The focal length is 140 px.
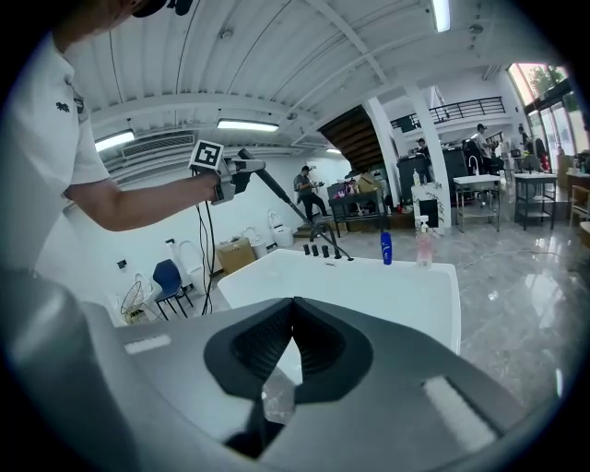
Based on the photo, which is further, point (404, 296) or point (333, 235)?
point (333, 235)

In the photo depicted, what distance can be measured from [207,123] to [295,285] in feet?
9.828

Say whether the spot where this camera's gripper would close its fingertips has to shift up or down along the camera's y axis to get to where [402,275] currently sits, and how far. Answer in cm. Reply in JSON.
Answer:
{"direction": "down", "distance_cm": 18.2}

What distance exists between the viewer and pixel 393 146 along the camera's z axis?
2860mm

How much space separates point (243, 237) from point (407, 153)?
449.3cm

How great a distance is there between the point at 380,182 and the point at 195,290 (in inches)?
181.83

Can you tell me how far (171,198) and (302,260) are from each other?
1.050m

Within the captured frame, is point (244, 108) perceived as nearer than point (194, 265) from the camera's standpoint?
Yes

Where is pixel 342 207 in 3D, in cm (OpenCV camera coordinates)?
(108.5, -53.9, 314.7)

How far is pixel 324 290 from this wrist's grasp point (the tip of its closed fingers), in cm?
104.4

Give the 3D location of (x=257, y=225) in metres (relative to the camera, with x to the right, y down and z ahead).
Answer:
(-0.997, -0.144, 3.553)

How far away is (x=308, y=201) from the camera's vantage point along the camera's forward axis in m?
4.041

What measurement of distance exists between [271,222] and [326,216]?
1.697 m

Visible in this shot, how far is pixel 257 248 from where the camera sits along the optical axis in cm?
290.3

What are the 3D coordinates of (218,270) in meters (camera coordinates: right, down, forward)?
(-1.790, 0.912, 2.902)

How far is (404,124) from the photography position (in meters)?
5.026

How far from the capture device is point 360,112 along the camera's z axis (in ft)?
8.347

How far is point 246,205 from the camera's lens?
3.367 m

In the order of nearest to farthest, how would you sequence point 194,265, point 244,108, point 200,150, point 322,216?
point 200,150, point 244,108, point 194,265, point 322,216

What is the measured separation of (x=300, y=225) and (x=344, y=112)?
10.822 feet

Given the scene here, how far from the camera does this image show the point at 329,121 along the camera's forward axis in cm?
276.1

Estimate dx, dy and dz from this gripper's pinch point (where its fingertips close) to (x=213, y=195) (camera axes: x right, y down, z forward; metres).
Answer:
(-0.205, -0.143, 0.217)

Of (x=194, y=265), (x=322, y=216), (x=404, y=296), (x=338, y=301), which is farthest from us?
(x=322, y=216)

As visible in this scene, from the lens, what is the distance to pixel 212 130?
2.166 m

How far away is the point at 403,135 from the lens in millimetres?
2617

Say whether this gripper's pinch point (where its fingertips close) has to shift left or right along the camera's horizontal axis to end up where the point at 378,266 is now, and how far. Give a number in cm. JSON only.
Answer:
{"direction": "right", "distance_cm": 47.9}

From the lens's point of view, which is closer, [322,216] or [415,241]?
[415,241]
